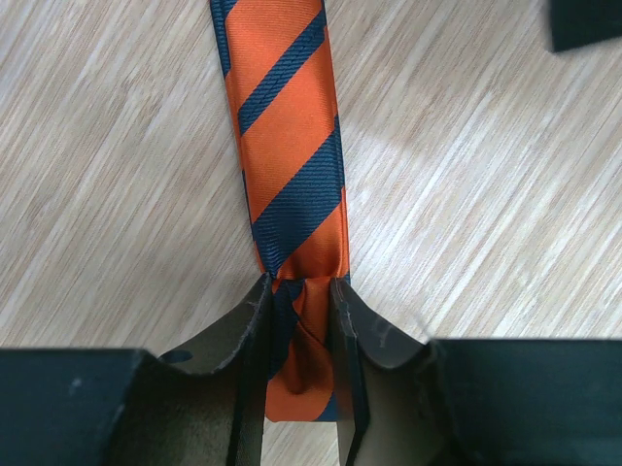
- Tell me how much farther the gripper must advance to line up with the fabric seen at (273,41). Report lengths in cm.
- 5.9 centimetres along the approach axis.
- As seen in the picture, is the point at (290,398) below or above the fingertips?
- In the picture, the point at (290,398) is below the fingertips.
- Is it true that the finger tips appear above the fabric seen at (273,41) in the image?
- No.
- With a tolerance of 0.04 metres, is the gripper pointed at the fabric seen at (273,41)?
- No
